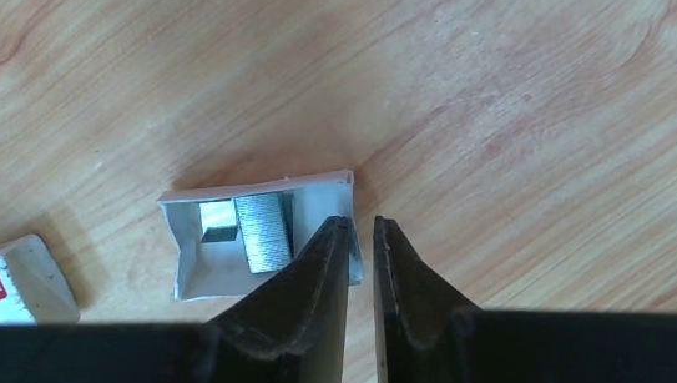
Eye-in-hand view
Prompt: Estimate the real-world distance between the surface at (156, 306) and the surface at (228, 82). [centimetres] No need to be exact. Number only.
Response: 7

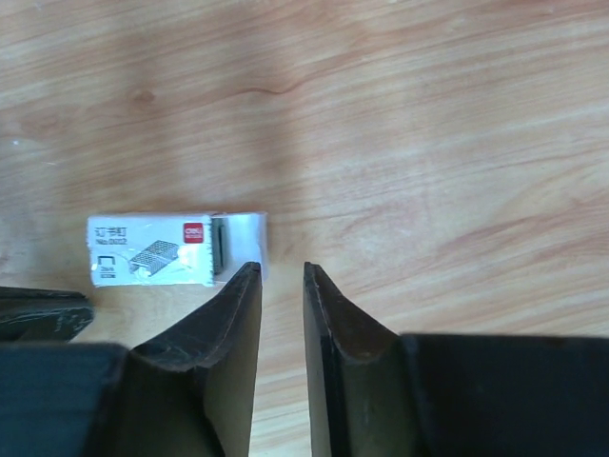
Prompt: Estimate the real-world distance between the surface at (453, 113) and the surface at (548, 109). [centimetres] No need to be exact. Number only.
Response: 4

